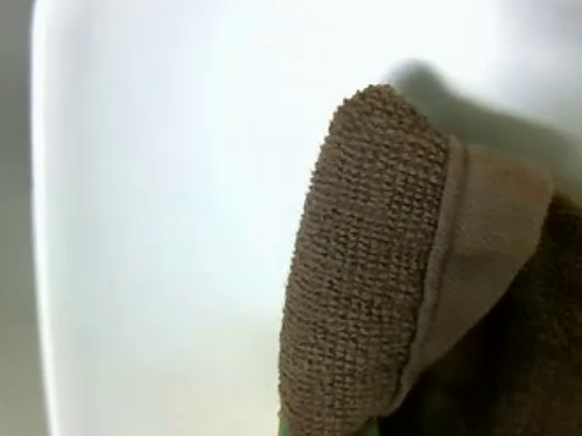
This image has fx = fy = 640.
Prompt: Is it point (x=378, y=262) or the cloth at (x=514, y=347) that's farther from the camera?
Response: the cloth at (x=514, y=347)

Prompt: how far away is the cloth at (x=514, y=347) from point (x=327, y=299)
Response: approximately 4.5 cm

Prompt: Point (x=327, y=299) — depth?
Response: approximately 10.8 cm

Prompt: What distance is point (x=401, y=250) from the camera at?
Response: approximately 10.3 cm

Prompt: Which one is less deep in the scene, point (x=563, y=23) or point (x=317, y=115)?
Response: point (x=563, y=23)

Prompt: Calculate the distance from point (x=378, y=262) to point (x=97, y=18).
Response: approximately 10.1 cm

